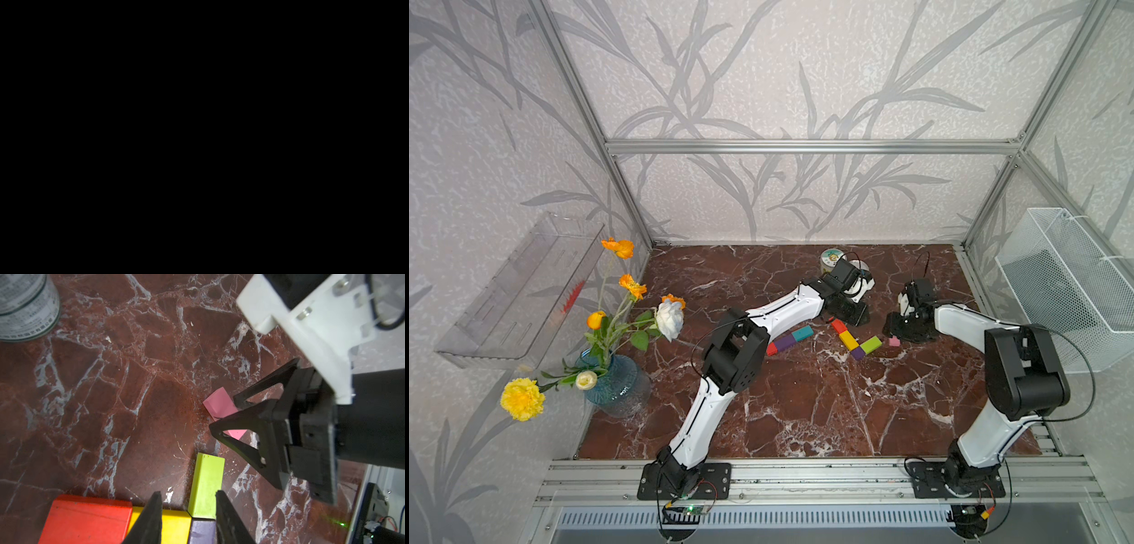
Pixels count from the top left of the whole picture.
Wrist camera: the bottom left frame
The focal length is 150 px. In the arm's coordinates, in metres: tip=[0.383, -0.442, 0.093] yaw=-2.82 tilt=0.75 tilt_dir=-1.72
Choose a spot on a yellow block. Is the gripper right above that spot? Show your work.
Yellow block: at (175, 527)
Spot straight below the gripper: (161, 475)
Gap right in the picture ≈ 0.013 m
Gap up in the picture ≈ -0.044 m
Picture right, in the arm's axes = (cos(yaw), sin(yaw)) = (cos(-2.82), sin(-2.82)) = (-0.949, -0.316)
Picture up, in the arm's axes = (-sin(yaw), cos(yaw)) = (0.316, -0.949)
Move = gap right * picture right + gap up * picture up = 0.013 * (-0.949, -0.316) + (-0.044) * (0.316, -0.949) = (-0.026, 0.038) m
Target = tip + move = (0.383, -0.442) + (-0.026, 0.038) = (0.357, -0.404) m
Distance to move = sqrt((-0.026)^2 + 0.038^2) = 0.046 m
Lined up (within 0.02 m)? 0.046 >= 0.02, so no
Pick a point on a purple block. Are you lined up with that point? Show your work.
Purple block: at (202, 534)
Spot straight below the gripper: (161, 475)
Gap right in the picture ≈ 0.041 m
Gap up in the picture ≈ -0.056 m
Picture right, in the arm's axes = (cos(yaw), sin(yaw)) = (cos(-2.82), sin(-2.82)) = (-0.949, -0.316)
Picture up, in the arm's axes = (-sin(yaw), cos(yaw)) = (0.316, -0.949)
Move = gap right * picture right + gap up * picture up = 0.041 * (-0.949, -0.316) + (-0.056) * (0.316, -0.949) = (-0.057, 0.040) m
Target = tip + move = (0.383, -0.442) + (-0.057, 0.040) = (0.326, -0.402) m
Distance to move = sqrt((-0.057)^2 + 0.040^2) = 0.070 m
Lined up (within 0.02 m)? 0.070 >= 0.02, so no
